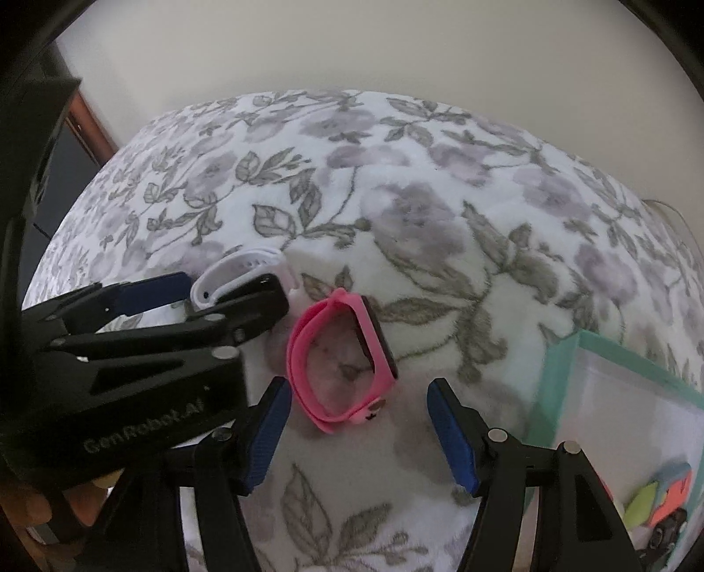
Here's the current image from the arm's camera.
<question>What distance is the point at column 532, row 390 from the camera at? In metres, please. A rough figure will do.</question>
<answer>Estimated at 0.12 metres.</answer>
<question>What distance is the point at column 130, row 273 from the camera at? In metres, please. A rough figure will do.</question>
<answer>Estimated at 0.18 metres.</answer>
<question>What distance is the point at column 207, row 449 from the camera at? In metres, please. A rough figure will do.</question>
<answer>Estimated at 0.07 metres.</answer>
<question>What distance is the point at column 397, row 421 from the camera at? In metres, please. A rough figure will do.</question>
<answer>Estimated at 0.12 metres.</answer>
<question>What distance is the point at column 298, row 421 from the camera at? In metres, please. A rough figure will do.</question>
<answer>Estimated at 0.13 metres.</answer>
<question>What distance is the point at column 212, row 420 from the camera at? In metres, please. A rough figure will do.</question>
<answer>Estimated at 0.07 metres.</answer>
